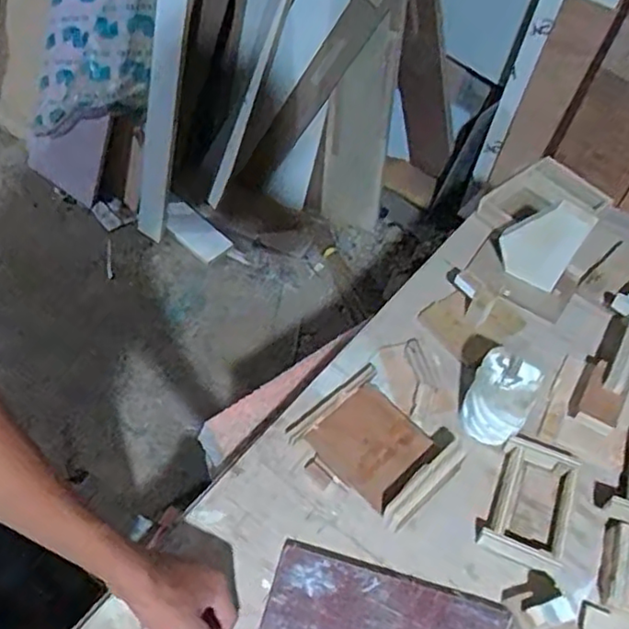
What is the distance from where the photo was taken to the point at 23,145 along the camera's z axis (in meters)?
2.125

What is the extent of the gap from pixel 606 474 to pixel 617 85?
929 mm

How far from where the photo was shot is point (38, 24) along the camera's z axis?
195.0cm

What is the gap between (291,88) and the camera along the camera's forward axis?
76.27 inches

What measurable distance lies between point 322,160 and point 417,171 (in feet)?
1.087

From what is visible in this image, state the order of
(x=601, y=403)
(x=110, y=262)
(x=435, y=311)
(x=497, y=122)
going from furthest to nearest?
(x=110, y=262)
(x=497, y=122)
(x=435, y=311)
(x=601, y=403)

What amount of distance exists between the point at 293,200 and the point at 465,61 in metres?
0.618

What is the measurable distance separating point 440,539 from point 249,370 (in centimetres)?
100.4

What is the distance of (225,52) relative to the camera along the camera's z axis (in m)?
2.041

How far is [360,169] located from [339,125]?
0.455ft

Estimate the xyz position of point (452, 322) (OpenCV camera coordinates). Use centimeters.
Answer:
(17.1, 1.0, 81.9)

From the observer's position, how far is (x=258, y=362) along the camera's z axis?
64.52 inches

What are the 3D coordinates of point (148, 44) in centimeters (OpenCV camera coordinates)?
(-43.7, -70.9, 168.8)

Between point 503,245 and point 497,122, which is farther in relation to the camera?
point 497,122

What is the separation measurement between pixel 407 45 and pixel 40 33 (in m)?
1.124

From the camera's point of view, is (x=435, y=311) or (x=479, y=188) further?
(x=479, y=188)

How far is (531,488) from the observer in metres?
0.703

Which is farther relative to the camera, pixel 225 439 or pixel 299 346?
pixel 299 346

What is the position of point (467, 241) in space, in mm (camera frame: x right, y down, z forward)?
(211, -102, 919)

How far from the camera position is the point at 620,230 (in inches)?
35.76

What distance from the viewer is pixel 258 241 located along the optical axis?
189.3 centimetres

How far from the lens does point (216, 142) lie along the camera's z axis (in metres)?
2.155

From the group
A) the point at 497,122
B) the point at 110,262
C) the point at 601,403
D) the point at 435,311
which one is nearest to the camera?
the point at 601,403
